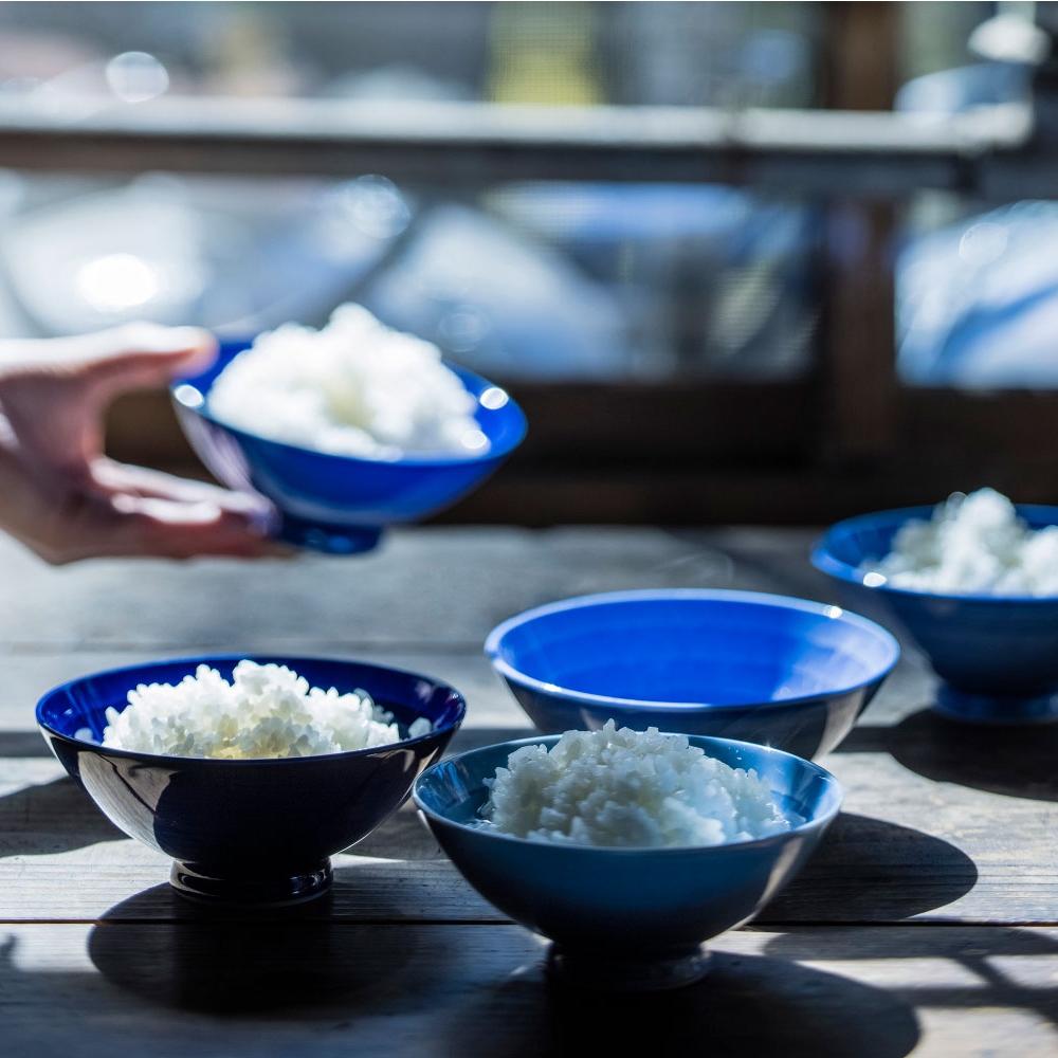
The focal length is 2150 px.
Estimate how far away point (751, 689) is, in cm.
84.9
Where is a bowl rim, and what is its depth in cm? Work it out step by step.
Pixel: (631, 852)
Edge pixels: (412, 798), (843, 801)
Apparent size = √((843 - 412)² + (801 - 798)²) = 431 px
True size ≈ 12.5 cm
Distance from the camera = focal length × true size / apparent size = 2150 × 12.5 / 431 = 62.4 cm
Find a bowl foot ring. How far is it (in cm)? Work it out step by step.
Pixel: (627, 969)
Edge pixels: (547, 967), (708, 969)
Apparent size = √((708 - 547)² + (969 - 967)²) = 161 px
True size ≈ 4.7 cm
Distance from the camera = focal length × true size / apparent size = 2150 × 4.7 / 161 = 62.8 cm
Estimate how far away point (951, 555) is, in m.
0.924
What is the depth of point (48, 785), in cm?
81.6
